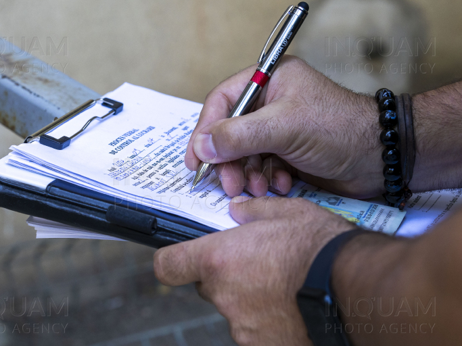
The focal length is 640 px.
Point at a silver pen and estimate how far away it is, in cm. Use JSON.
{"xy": [262, 71], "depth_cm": 45.4}
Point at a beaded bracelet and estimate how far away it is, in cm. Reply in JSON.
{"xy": [396, 145], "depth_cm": 44.3}
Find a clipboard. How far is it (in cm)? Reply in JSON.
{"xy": [84, 199], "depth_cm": 38.4}
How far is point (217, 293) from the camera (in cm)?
36.9
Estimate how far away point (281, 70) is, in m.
0.46
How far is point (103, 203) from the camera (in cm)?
38.2
